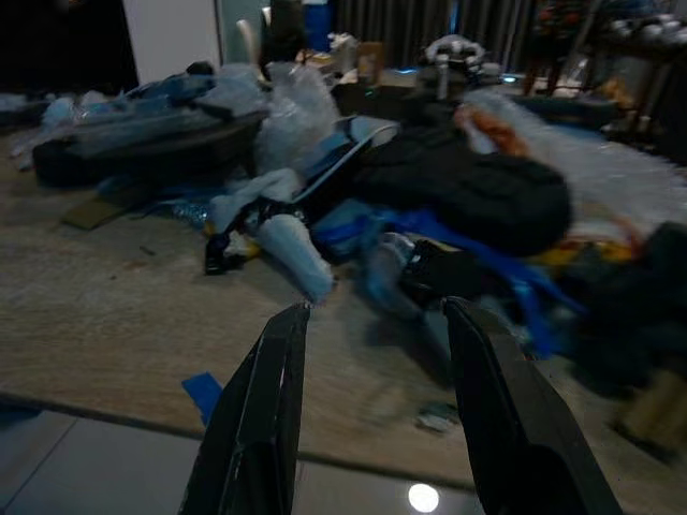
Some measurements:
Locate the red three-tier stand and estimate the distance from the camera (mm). Can't see any red three-tier stand.
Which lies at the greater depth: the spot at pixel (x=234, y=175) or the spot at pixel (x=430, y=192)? The spot at pixel (x=234, y=175).
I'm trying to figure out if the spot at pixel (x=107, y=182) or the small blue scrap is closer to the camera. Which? The small blue scrap.
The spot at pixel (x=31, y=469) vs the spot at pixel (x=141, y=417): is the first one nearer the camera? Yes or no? No.
